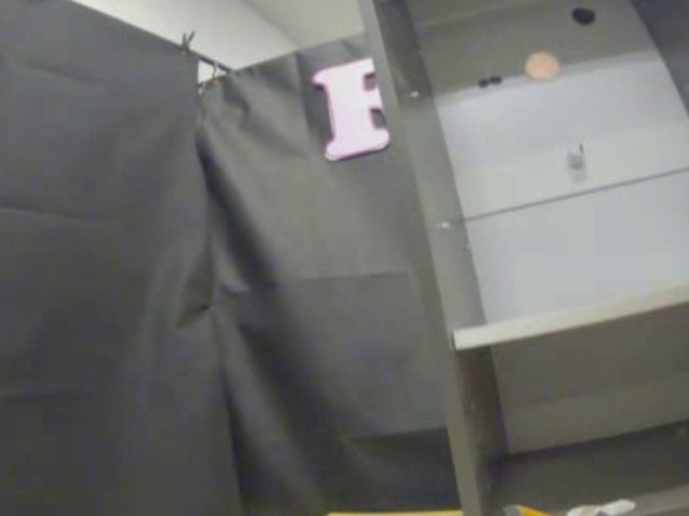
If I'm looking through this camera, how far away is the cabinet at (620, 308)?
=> ~15.3 in
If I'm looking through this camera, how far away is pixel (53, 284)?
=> ~38.3 in
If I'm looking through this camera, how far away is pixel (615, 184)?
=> ~25.9 in
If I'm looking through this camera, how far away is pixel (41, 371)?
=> ~34.6 in
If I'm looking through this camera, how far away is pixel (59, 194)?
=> ~41.8 in
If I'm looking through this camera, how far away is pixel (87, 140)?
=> ~46.4 in
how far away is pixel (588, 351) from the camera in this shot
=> ~25.3 in
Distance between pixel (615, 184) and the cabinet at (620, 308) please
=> ~13.7 in
